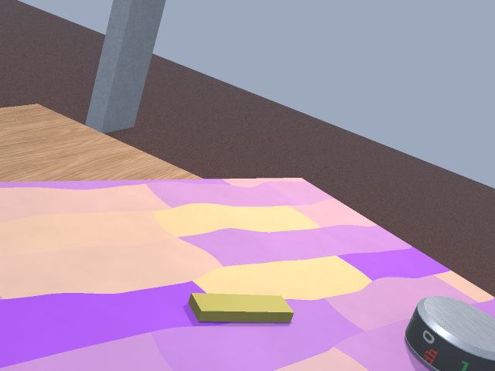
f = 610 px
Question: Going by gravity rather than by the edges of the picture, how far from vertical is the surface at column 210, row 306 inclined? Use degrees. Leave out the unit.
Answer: 90

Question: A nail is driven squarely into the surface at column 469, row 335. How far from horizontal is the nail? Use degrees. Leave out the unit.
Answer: 90

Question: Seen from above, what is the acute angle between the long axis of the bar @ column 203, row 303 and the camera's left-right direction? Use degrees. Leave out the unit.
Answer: 24

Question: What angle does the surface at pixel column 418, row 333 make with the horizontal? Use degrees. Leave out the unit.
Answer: 90

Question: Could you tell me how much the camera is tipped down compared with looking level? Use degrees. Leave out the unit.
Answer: 19

